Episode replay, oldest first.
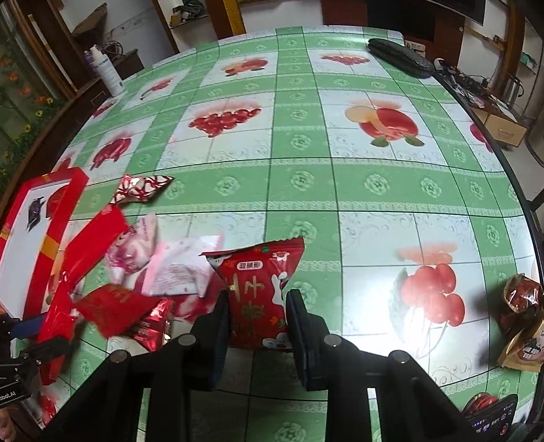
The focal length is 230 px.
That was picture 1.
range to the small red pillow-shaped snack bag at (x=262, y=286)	10 cm.
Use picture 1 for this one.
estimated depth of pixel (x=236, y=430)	11 cm.
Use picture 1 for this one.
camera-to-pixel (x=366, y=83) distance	28 cm.
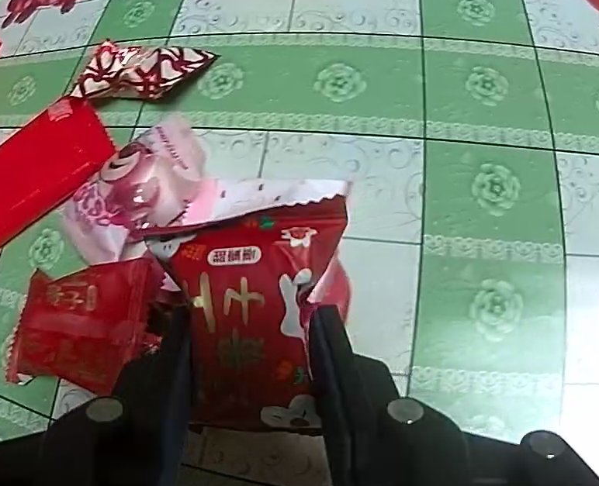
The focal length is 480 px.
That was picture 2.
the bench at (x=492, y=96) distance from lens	19 cm.
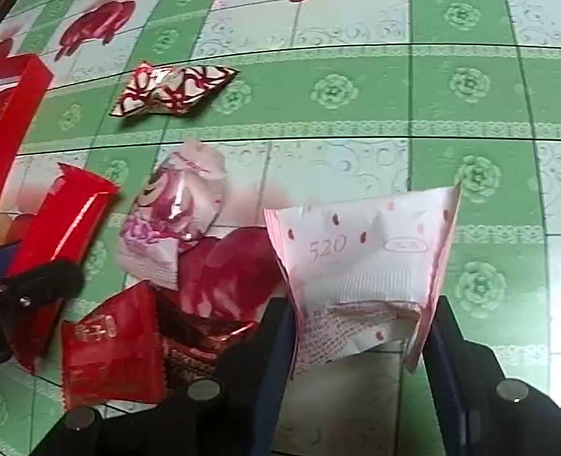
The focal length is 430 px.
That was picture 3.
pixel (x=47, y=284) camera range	18 cm.
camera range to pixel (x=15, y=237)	25 cm.
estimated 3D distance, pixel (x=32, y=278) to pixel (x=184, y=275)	8 cm.
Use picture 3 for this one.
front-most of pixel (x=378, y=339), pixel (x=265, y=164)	Pixel (x=378, y=339).
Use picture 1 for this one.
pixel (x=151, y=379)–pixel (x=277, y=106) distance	29 cm.
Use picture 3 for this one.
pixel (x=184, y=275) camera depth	20 cm.
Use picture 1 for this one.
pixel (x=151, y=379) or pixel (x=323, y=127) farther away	Pixel (x=323, y=127).
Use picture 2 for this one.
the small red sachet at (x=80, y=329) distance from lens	16 cm.
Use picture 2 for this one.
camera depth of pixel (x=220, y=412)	10 cm.
